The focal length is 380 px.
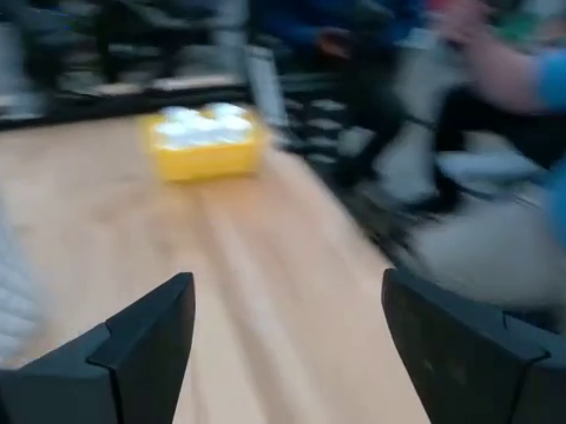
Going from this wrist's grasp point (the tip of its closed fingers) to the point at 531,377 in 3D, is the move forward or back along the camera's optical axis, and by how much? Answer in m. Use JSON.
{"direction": "back", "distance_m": 0.050}

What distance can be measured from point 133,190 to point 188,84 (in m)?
0.303

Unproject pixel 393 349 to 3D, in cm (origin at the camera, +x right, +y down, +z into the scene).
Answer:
(9.9, 12.4, 35.2)

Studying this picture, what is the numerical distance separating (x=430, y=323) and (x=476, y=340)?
0.014 meters

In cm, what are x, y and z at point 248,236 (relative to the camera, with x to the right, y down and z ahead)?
(-4.3, 3.0, 46.5)

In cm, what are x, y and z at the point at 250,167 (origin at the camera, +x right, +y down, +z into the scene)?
(-4.7, -6.3, 54.2)

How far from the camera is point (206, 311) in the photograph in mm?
368

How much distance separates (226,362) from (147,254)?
6.51 inches

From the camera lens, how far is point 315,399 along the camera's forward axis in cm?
30.7

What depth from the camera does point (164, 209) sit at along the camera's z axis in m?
0.498

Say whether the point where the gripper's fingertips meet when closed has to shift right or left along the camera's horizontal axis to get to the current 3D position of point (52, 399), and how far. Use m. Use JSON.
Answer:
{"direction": "left", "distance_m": 0.027}

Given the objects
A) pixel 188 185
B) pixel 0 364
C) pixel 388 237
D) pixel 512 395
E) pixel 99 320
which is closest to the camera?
pixel 512 395

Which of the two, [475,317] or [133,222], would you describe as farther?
[133,222]

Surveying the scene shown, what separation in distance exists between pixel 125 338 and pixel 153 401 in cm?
1.6

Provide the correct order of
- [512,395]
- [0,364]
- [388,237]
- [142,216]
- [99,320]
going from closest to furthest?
1. [512,395]
2. [0,364]
3. [99,320]
4. [388,237]
5. [142,216]

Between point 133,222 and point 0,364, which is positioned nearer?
point 0,364

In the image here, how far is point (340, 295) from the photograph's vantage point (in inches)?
15.75

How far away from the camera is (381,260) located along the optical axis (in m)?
0.447

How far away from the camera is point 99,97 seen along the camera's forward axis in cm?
68.3

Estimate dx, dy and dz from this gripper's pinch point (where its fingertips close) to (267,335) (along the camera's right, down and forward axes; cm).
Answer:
(-1.6, 9.4, 24.3)

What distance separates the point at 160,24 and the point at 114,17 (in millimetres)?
58

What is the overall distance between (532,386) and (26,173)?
647mm

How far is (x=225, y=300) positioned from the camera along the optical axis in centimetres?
38.1

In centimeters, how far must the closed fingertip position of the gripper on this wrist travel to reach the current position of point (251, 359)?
24.7

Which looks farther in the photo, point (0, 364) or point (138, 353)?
point (0, 364)

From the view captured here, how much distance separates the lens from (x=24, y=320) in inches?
11.23

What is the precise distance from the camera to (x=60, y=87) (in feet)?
2.092
